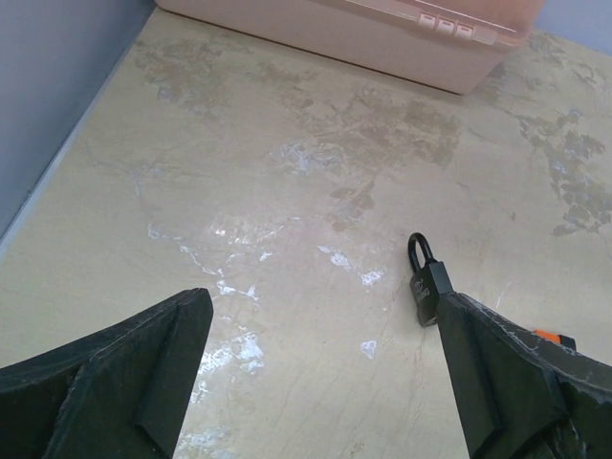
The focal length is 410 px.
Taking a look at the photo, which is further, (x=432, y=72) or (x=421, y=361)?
(x=432, y=72)

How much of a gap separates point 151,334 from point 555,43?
0.694m

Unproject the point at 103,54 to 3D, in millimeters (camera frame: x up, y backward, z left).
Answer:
(189, -466, 217)

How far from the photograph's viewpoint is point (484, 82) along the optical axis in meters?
0.529

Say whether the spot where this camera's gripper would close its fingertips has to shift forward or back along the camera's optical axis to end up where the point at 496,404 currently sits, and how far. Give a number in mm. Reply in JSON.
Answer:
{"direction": "back", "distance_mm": 57}

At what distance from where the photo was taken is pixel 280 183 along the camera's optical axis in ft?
1.445

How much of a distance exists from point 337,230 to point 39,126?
0.304 m

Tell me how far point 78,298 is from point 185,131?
0.635ft

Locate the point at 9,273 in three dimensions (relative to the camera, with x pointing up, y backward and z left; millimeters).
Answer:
(-39, -380, 256)

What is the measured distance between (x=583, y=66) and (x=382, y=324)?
0.504 m

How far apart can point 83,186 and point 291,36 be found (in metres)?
0.279

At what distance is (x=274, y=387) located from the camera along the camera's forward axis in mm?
366

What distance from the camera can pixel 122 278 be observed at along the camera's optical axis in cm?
38.7

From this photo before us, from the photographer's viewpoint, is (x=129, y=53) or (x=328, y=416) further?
(x=129, y=53)

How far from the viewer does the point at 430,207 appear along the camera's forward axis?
451mm

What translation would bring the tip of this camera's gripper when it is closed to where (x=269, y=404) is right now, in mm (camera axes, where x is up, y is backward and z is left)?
(-127, -213, 38)

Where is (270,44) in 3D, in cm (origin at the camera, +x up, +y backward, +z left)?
(22.5, -50.7, 4.2)

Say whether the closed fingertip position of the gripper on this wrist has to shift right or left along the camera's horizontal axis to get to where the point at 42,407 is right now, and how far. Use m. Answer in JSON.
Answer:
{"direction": "left", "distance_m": 0.049}

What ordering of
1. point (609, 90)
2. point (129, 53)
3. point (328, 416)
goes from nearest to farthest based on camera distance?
1. point (328, 416)
2. point (129, 53)
3. point (609, 90)

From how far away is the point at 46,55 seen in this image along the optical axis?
0.403 m

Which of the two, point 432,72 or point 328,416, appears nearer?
point 328,416

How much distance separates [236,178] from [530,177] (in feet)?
1.151

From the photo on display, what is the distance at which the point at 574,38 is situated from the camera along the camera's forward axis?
1.912 feet

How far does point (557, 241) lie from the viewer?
0.453m

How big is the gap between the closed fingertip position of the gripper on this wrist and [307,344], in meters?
0.248

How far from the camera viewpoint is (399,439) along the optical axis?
14.19 inches

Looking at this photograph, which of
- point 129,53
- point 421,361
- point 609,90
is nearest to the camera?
point 421,361
